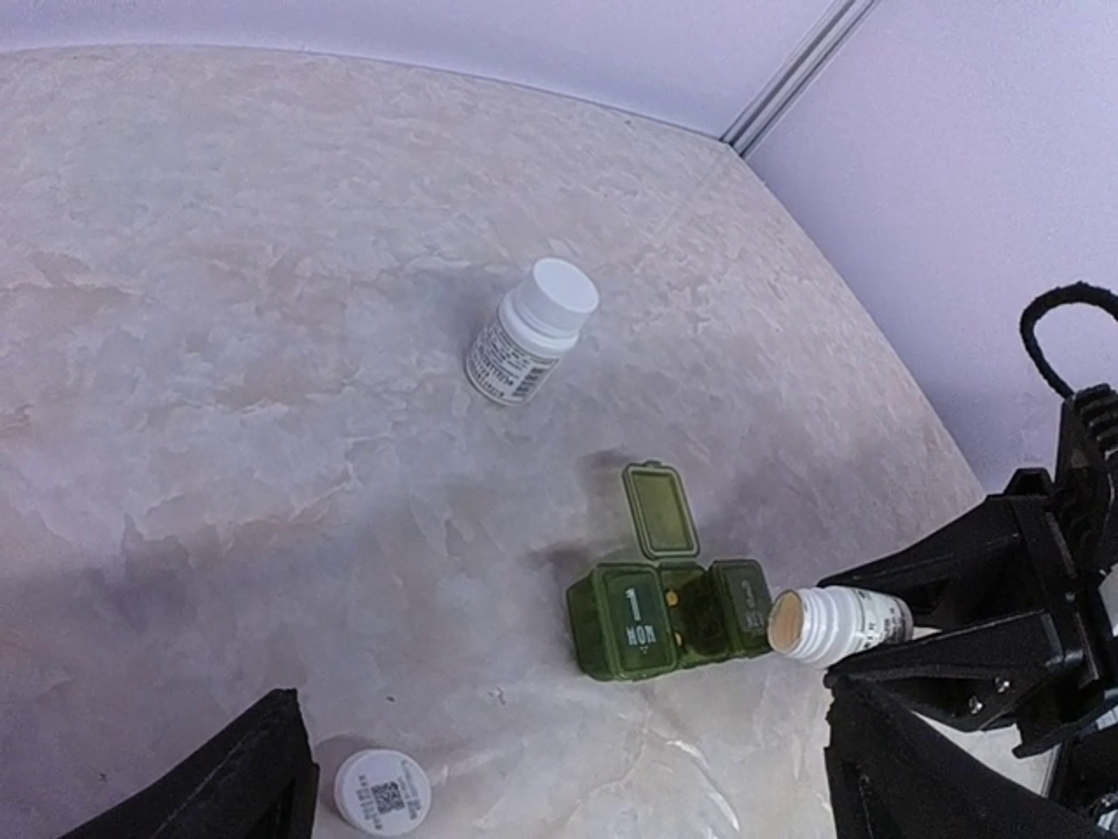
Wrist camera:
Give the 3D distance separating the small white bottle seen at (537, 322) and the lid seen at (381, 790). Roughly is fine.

17 cm

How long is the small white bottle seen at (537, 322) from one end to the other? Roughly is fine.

6 cm

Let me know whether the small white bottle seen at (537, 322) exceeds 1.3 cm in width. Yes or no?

yes

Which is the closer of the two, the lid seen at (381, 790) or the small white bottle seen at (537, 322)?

the lid

